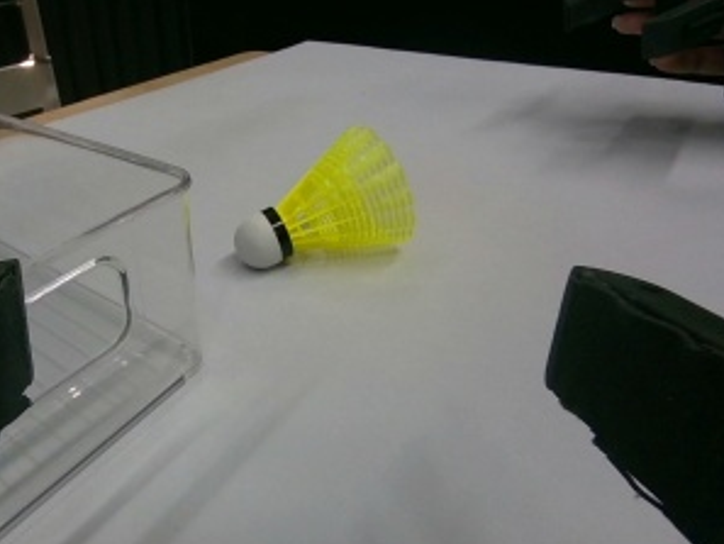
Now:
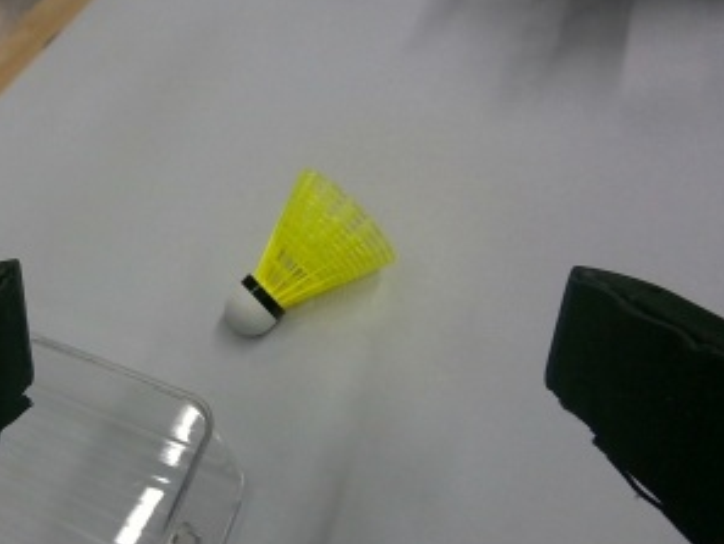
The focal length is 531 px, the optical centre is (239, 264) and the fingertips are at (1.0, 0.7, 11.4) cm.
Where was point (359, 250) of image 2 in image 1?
[387, 214]
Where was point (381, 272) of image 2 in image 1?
[401, 252]
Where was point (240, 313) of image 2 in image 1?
[249, 241]
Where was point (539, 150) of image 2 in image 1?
[579, 204]
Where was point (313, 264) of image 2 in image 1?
[338, 214]
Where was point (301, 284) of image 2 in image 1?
[319, 230]
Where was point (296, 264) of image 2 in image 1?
[321, 209]
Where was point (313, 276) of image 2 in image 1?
[334, 227]
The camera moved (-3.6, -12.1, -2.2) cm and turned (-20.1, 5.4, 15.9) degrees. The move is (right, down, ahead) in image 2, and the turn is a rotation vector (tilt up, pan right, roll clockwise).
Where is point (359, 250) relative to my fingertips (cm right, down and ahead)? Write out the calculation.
Same point in image 1: (387, 214)
Lens distortion: small
With the camera's turn undone = (387, 214) rotated by (20.1, -5.4, -15.9) degrees = (300, -21)
Disparity in y = -21 − 250 = -271 px
Pixels from centre = -21 − 264 = -285 px
Depth = (focal length × move down − pixels from centre × move ahead) / disparity = (531 × (-12.1) − (-285) × (-2.2)) / (-271) = (-6425.1 − 627) / (-271) = -7052.1 / (-271) = 26.0 cm
Right of the camera = (x − centre x) × depth / focal length = (359 − 239) × 26.0 / 531 = 5.9 cm
Down from the camera = (y − centre y) × depth / focal length = (250 − 264) × 26.0 / 531 = -0.7 cm
From the fingertips = (right, down, depth) − fingertips = (5.9, -0.7, 26.0) − (1.0, 0.7, 11.4) = (4.9, -1.4, 14.6) cm
If I closed now, would that point be between the fingertips? no
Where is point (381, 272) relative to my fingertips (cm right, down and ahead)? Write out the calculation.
Same point in image 1: (401, 252)
Lens distortion: small
With the camera's turn undone = (401, 252) rotated by (20.1, -5.4, -15.9) degrees = (322, 20)
Disparity in y = 20 − 272 = -252 px
Pixels from centre = 20 − 264 = -244 px
Depth = (focal length × move down − pixels from centre × move ahead) / disparity = (531 × (-12.1) − (-244) × (-2.2)) / (-252) = (-6425.1 − 536.8) / (-252) = -6961.9 / (-252) = 27.6 cm
Right of the camera = (x − centre x) × depth / focal length = (381 − 239) × 27.6 / 531 = 7.4 cm
Down from the camera = (y − centre y) × depth / focal length = (272 − 264) × 27.6 / 531 = 0.4 cm
From the fingertips = (right, down, depth) − fingertips = (7.4, 0.4, 27.6) − (1.0, 0.7, 11.4) = (6.4, -0.3, 16.2) cm
If I closed now, would that point be between the fingertips? no
